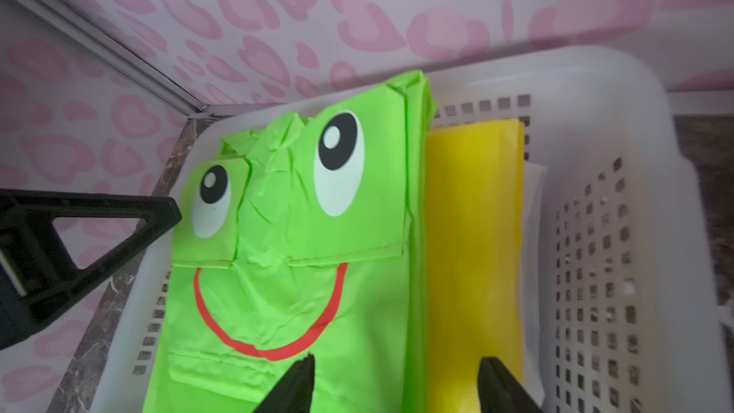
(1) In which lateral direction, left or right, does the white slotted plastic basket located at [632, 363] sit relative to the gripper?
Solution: Right
